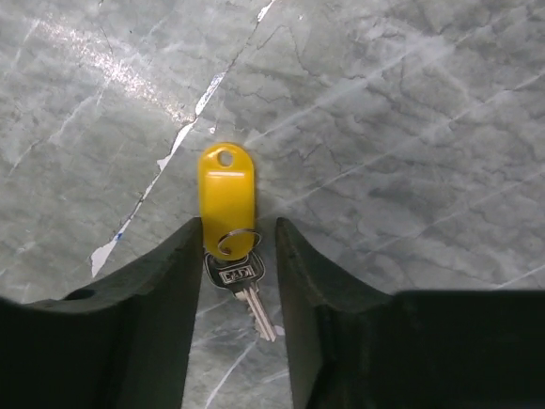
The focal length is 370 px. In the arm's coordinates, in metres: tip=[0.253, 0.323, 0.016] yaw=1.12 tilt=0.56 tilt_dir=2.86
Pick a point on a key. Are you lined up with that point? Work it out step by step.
Key: pixel (239, 276)
Where the gripper would land: (238, 227)
Gap right in the picture: about 0.000 m
Gap up in the picture: about -0.023 m
Picture right, in the arm's axes = (cos(yaw), sin(yaw)) = (cos(1.12), sin(1.12)) = (0.436, 0.900)
Picture up, in the arm's axes = (-sin(yaw), cos(yaw)) = (-0.900, 0.436)
Move = gap right * picture right + gap up * picture up = 0.000 * (0.436, 0.900) + (-0.023) * (-0.900, 0.436) = (0.021, -0.010) m
New position = tip + move = (0.253, 0.323) + (0.021, -0.010) = (0.274, 0.313) m
Distance to move = sqrt(0.021^2 + (-0.010)^2) = 0.023 m
Lined up (within 0.02 m)? 0.023 >= 0.02, so no
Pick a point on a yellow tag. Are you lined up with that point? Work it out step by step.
Yellow tag: pixel (226, 169)
Where the gripper would land: (238, 227)
Gap right in the picture: about -0.003 m
Gap up in the picture: about 0.025 m
Picture right, in the arm's axes = (cos(yaw), sin(yaw)) = (cos(1.12), sin(1.12)) = (0.436, 0.900)
Picture up, in the arm's axes = (-sin(yaw), cos(yaw)) = (-0.900, 0.436)
Move = gap right * picture right + gap up * picture up = -0.003 * (0.436, 0.900) + 0.025 * (-0.900, 0.436) = (-0.024, 0.008) m
New position = tip + move = (0.253, 0.323) + (-0.024, 0.008) = (0.229, 0.331) m
Distance to move = sqrt((-0.024)^2 + 0.008^2) = 0.025 m
Lined up (within 0.02 m)? 0.025 >= 0.02, so no
